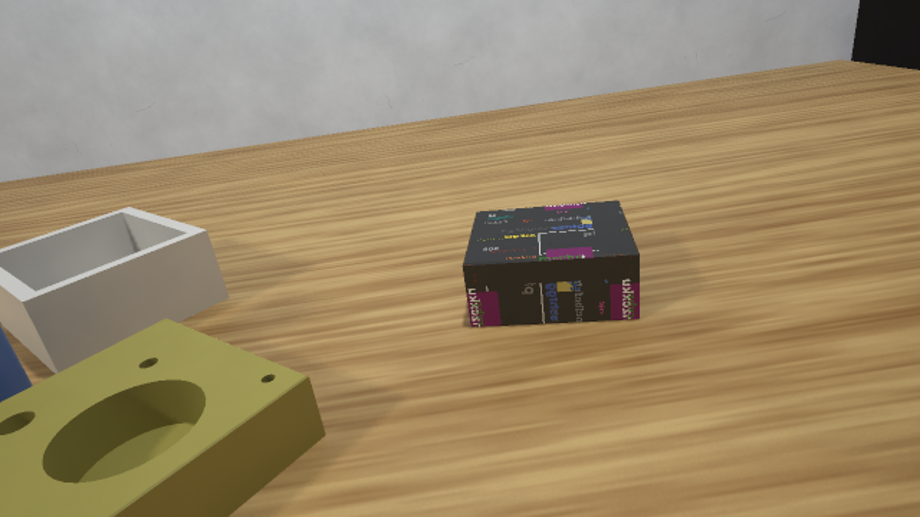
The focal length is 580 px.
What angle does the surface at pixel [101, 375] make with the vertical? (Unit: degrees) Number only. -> 90
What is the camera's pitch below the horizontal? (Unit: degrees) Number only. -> 24
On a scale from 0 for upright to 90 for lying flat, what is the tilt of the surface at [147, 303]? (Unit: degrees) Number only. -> 0
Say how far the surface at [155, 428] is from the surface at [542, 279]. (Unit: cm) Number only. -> 14.5
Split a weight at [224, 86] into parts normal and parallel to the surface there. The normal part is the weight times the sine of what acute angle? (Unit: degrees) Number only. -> 0
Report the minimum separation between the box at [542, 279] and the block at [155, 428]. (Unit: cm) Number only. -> 7.4
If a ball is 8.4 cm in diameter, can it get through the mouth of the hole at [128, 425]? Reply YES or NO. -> NO.
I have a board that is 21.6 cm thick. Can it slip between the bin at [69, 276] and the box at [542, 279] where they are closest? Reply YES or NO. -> NO.
